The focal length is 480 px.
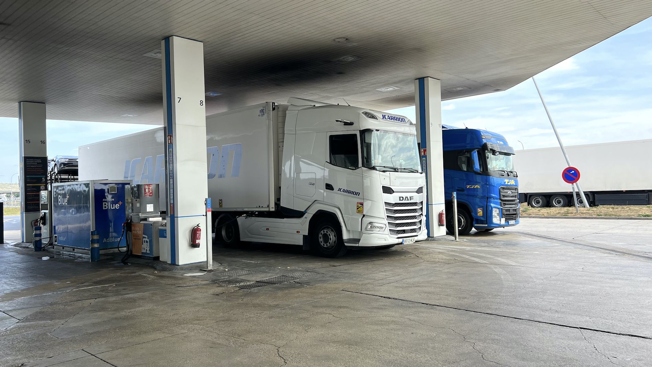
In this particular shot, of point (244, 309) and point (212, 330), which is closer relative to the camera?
point (212, 330)

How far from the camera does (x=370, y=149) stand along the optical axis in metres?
10.5

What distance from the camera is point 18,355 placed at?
4750 millimetres

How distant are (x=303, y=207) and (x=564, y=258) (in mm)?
5839

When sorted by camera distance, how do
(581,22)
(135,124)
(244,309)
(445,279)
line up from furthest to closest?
(135,124)
(581,22)
(445,279)
(244,309)

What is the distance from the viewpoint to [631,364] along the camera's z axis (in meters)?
4.12

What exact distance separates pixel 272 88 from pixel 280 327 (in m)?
11.2

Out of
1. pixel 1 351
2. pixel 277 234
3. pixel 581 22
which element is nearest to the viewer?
pixel 1 351

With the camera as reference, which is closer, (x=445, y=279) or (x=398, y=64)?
(x=445, y=279)

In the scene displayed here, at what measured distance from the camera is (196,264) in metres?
10.1

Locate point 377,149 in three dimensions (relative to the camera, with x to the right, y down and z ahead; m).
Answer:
(1.14, -0.75, 10.67)

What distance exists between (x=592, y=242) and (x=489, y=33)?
259 inches

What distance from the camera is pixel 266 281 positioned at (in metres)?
8.49

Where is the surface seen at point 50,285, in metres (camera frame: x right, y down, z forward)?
(-4.87, 1.81, 8.55)

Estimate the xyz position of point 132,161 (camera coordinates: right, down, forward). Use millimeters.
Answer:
(-6566, -735, 16422)

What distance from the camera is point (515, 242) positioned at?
13578mm

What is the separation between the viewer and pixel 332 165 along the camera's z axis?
1081cm

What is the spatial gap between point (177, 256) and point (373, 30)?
6.23 m

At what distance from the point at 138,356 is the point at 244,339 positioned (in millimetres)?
1054

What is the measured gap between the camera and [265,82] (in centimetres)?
1468

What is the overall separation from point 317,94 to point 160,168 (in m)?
5.80

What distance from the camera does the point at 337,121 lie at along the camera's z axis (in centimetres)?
1086
